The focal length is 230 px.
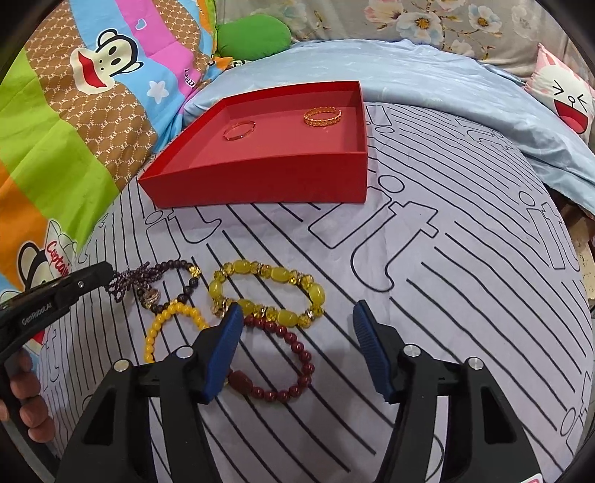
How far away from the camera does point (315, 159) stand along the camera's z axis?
0.515 feet

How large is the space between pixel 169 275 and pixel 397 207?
8.19 inches

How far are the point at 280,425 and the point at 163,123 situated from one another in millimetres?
548

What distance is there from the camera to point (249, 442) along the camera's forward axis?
10.1 cm

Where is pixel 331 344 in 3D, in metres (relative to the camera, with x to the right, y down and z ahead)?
(0.020, 0.057, 0.131)

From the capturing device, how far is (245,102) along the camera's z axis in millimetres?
335

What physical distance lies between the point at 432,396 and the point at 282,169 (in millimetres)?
169

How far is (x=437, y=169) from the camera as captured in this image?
7.90 inches

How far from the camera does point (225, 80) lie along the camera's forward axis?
1.613 ft

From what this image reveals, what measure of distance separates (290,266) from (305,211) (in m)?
0.05

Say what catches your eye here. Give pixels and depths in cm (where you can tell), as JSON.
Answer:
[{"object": "fine purple chain", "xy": [126, 282]}, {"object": "chain ring", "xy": [322, 116]}, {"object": "red box", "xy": [260, 182], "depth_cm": 18.6}, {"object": "striped bed", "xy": [446, 260], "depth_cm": 14.4}, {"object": "thin ring", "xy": [240, 131]}]

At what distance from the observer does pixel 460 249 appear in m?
0.15

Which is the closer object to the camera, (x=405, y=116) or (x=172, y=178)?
(x=172, y=178)

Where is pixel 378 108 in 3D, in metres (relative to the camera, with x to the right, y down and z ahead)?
(0.128, -0.227, 0.301)

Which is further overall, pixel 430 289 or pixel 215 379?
pixel 430 289

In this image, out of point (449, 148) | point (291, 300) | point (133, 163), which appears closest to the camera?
point (291, 300)

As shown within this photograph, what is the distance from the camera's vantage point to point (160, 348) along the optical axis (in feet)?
0.47

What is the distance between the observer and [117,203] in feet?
0.94
